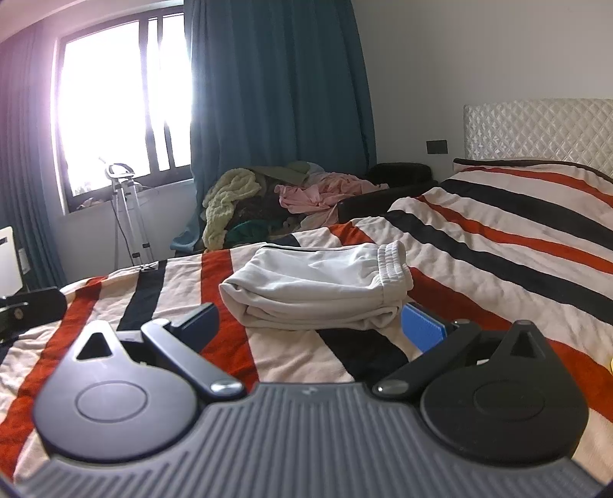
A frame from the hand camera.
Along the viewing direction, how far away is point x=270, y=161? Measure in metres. ~1.896 metres
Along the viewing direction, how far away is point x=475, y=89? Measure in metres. ~1.213 metres
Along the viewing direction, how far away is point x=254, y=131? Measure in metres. ~1.810 metres
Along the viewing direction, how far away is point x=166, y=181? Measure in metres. ~1.795 metres
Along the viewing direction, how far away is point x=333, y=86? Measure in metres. ~1.972 metres
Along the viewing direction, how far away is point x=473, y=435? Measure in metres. ~0.038 metres
